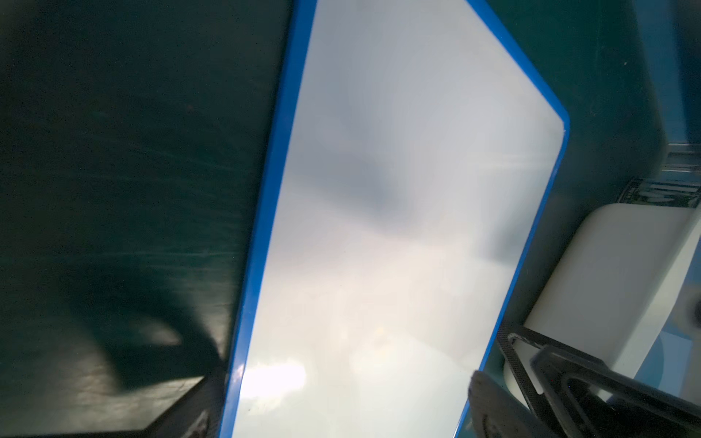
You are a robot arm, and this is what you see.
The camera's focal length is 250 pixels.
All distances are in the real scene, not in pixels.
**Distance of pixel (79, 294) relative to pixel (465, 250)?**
Roughly 173 mm.

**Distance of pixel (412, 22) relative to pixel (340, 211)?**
Roughly 73 mm.

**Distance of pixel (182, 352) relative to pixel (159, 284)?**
Roughly 27 mm.

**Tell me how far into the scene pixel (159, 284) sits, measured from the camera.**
Roughly 80 mm.

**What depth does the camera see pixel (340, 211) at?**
Roughly 103 mm.

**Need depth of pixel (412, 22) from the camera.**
Roughly 93 mm.

